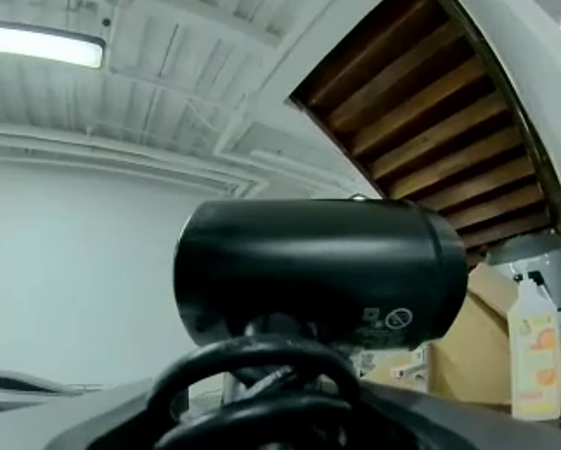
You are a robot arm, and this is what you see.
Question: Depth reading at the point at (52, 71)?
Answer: 1.47 m

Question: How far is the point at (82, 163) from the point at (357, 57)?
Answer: 2.51 m

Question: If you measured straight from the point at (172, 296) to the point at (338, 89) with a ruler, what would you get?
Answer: 2.28 m

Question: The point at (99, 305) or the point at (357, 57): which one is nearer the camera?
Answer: the point at (357, 57)

